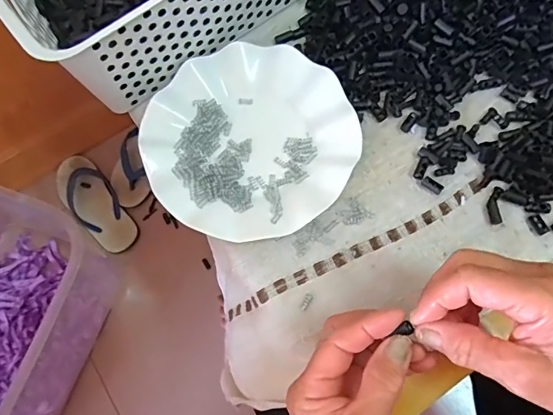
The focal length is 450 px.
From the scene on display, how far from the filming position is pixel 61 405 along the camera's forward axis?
0.796 metres

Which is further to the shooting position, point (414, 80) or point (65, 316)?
point (65, 316)

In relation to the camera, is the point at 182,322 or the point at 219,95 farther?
the point at 182,322

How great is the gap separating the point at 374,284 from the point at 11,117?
0.719m

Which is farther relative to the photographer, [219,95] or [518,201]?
[219,95]

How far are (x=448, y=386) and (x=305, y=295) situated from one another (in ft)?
0.418

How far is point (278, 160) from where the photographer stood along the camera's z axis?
403 mm

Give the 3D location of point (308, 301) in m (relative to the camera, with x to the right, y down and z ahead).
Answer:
(0.026, 0.075, 0.362)

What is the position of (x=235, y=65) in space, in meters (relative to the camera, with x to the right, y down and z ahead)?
(-0.039, -0.134, 0.425)

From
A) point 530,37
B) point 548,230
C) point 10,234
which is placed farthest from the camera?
point 10,234

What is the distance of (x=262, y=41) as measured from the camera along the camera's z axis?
444 mm

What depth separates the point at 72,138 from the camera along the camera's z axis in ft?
2.971

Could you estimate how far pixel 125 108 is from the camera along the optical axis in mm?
419

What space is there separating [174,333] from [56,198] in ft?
1.215

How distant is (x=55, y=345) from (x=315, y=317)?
633mm

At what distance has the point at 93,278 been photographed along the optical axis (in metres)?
0.849

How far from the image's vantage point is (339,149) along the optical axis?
1.277 feet

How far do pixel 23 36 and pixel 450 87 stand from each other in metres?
0.348

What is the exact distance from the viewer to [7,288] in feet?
2.753

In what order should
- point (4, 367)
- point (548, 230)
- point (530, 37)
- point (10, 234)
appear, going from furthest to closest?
point (10, 234), point (4, 367), point (530, 37), point (548, 230)

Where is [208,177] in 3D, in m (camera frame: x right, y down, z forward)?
(-0.060, -0.026, 0.394)

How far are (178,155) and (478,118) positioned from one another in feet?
0.894

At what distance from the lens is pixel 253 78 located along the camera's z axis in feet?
1.392
